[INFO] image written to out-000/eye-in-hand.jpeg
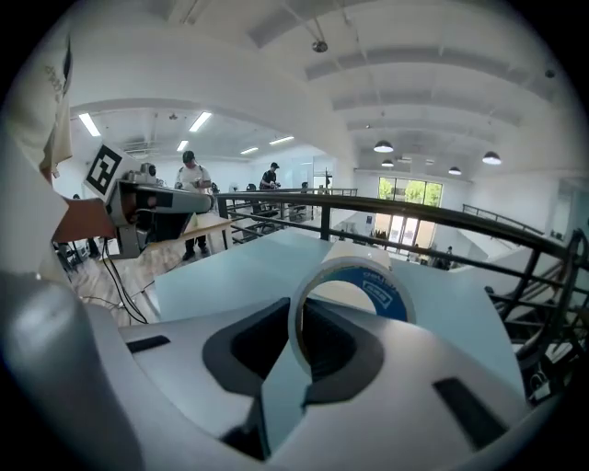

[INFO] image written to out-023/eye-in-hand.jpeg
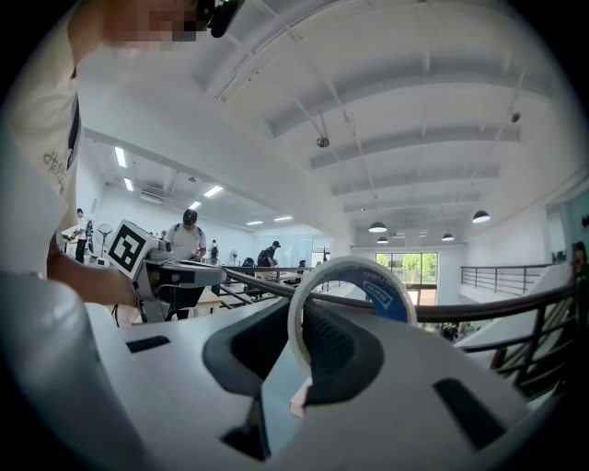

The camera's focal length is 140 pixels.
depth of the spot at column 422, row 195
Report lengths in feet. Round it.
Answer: 12ft.
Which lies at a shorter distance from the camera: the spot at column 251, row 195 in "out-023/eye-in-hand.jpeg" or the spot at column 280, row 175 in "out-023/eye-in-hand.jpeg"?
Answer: The spot at column 251, row 195 in "out-023/eye-in-hand.jpeg".
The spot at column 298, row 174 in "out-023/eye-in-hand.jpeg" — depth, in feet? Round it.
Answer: 11ft.
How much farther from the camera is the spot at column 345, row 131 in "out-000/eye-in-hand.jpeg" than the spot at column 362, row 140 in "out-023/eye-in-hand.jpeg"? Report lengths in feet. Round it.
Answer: 6ft.
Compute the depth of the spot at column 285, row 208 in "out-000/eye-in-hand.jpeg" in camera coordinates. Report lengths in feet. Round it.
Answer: 10ft.
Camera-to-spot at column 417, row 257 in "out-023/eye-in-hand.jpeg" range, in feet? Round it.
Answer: 15ft.
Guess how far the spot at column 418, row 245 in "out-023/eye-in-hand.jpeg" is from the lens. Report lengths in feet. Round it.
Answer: 14ft.
